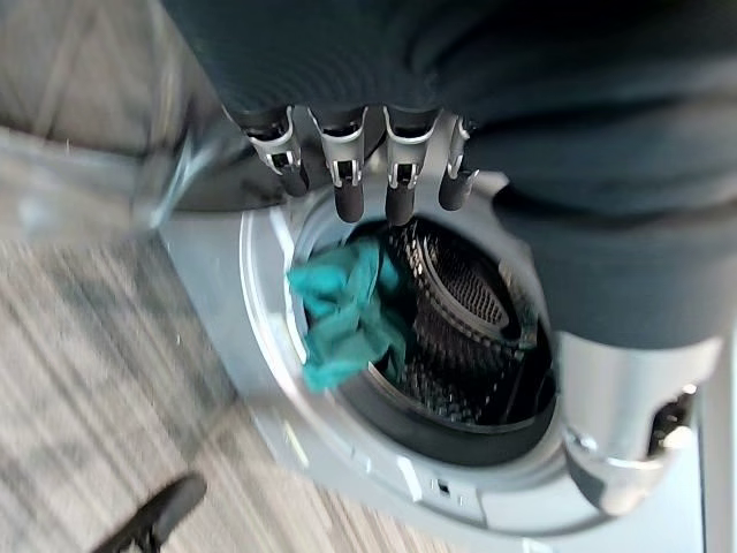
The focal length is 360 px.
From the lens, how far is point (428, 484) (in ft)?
1.444

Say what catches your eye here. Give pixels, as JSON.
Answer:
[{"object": "teal cloth", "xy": [340, 316]}]

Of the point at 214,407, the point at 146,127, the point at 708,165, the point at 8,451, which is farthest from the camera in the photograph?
the point at 214,407

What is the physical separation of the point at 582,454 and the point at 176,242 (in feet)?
1.847

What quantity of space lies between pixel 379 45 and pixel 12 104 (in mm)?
293

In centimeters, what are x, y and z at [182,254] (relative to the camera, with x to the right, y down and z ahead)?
(-28.4, -6.4, 52.7)

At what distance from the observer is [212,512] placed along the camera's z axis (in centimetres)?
59.0

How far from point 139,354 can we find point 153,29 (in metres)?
0.470

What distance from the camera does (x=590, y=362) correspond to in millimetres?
78

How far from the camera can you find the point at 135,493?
51.1 centimetres

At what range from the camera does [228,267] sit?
0.474 metres

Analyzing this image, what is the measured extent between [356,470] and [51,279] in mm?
478

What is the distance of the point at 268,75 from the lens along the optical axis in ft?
0.239

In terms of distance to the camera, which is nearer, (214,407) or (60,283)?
(60,283)

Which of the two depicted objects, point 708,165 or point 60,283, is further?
point 60,283

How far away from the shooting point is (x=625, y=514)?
0.298 meters

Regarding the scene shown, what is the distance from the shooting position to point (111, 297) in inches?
19.90

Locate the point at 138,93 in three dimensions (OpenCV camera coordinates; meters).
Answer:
(-0.146, -0.125, 0.221)
